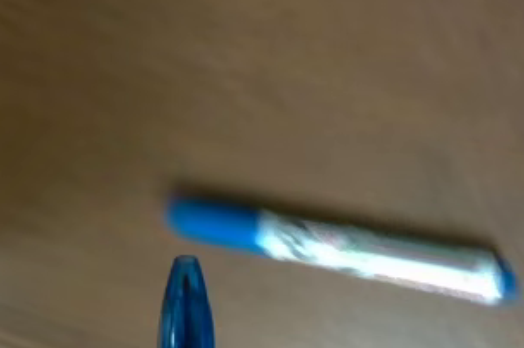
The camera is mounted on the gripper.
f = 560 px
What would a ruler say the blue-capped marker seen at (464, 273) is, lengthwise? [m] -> 0.146 meters, roughly.
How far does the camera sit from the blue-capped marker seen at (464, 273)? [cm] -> The blue-capped marker seen at (464, 273) sits about 22.1 centimeters away.
